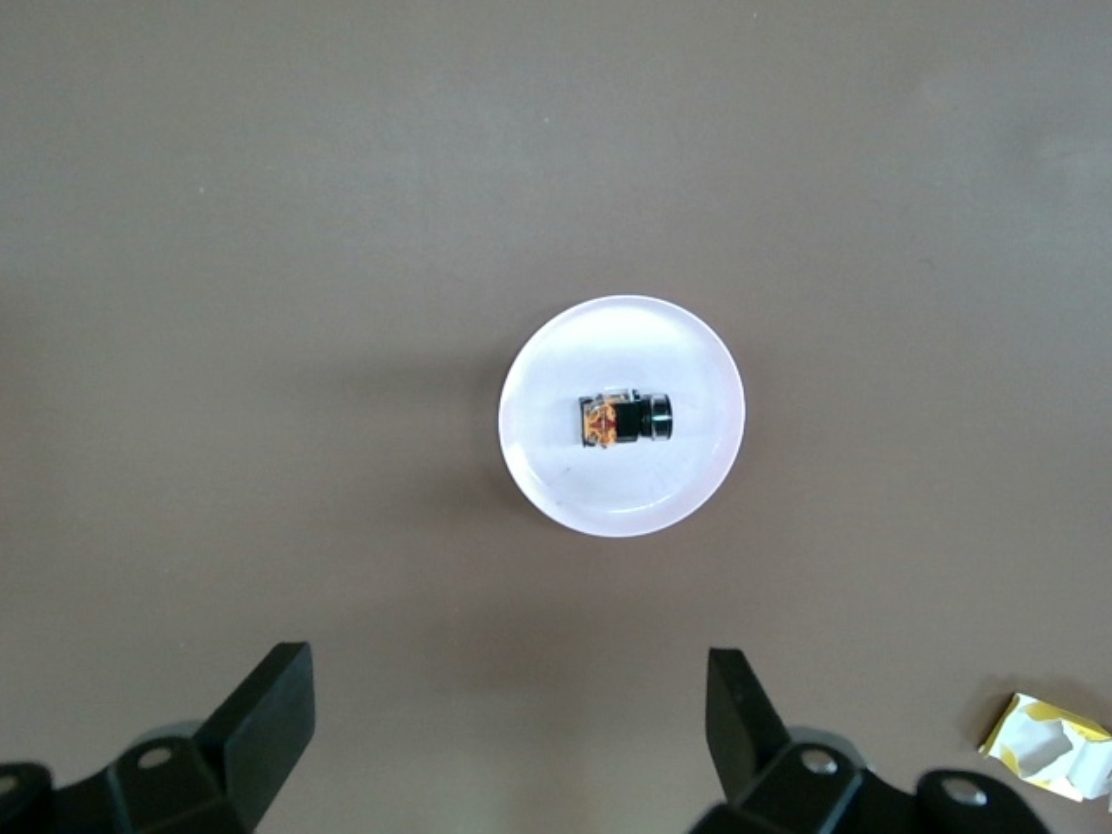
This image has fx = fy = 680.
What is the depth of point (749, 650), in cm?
57.8
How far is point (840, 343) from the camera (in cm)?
52.2
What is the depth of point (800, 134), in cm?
48.4
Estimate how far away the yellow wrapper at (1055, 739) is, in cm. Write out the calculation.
Physical size ≈ 7.3 cm
Endpoints: (1037, 785), (1067, 711)
Apparent size = √((1067 - 1037)² + (785 - 711)²) = 80 px
Depth = focal length × physical size / apparent size = 680 × 7.3 / 80 = 62.0 cm
